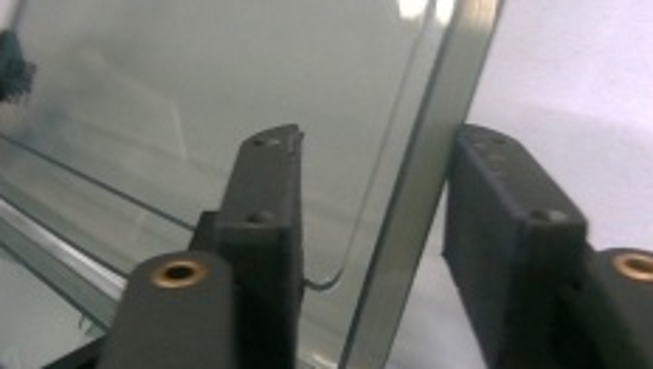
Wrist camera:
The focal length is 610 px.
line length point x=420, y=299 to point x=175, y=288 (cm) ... 7.1
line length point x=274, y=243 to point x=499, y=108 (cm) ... 8.5
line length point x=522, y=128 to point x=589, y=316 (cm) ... 7.6
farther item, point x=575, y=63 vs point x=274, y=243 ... point x=575, y=63
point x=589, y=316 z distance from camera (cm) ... 6.4
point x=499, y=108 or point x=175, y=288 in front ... point x=175, y=288
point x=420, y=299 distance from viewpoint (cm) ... 12.7
